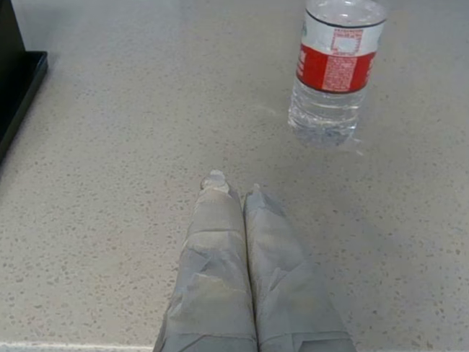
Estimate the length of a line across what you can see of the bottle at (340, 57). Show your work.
Physical span ≈ 6.3 cm
Endpoints: (300, 50), (372, 63)
Span in pixels = √((372 - 300)² + (63 - 50)²) = 73 px
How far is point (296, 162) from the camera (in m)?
0.429
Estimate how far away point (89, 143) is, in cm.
44.6
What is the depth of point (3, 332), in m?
0.319
